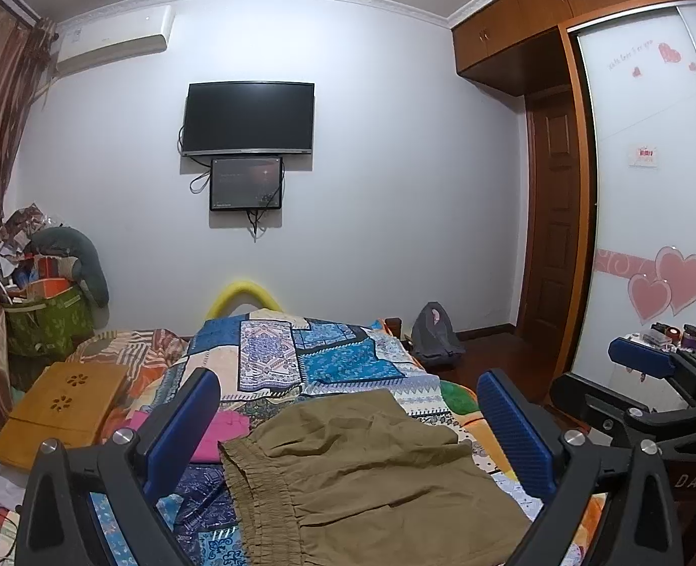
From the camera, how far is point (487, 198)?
2.10m

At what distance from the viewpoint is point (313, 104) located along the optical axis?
154.2cm

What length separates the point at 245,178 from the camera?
5.008ft

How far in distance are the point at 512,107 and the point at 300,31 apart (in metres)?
1.77

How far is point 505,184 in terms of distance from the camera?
213.6cm

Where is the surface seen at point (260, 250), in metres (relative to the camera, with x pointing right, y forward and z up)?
(-0.499, 1.706, 0.185)

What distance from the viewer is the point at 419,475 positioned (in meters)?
0.39

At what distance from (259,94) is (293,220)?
765mm

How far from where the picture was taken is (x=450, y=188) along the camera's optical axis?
1988mm

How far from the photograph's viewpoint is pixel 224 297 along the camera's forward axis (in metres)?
1.67

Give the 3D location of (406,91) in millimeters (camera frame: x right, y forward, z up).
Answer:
(387, 1742, 1267)

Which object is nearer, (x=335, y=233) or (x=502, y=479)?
(x=502, y=479)

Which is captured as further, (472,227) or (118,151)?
(472,227)

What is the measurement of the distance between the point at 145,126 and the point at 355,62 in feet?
4.39

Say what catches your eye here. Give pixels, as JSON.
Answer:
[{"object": "wardrobe", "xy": [659, 210]}]

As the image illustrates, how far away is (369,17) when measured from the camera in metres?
1.53

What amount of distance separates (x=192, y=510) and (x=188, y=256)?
1.51m

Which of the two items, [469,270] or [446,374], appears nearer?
[446,374]
